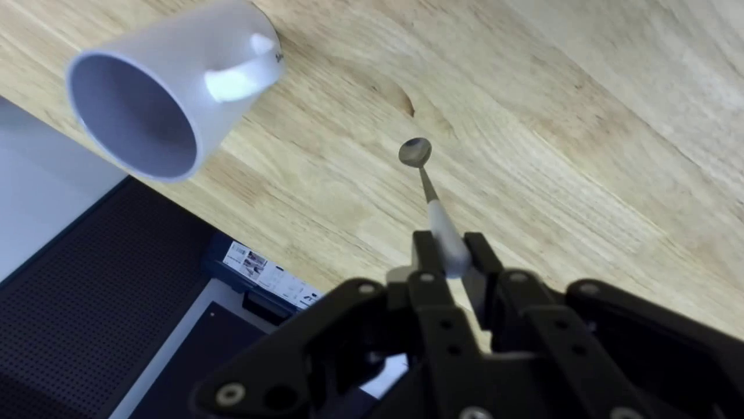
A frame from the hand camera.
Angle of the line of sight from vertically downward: 44 degrees
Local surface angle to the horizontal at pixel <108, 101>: 80 degrees
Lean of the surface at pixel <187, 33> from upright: 5 degrees
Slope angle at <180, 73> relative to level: 88 degrees
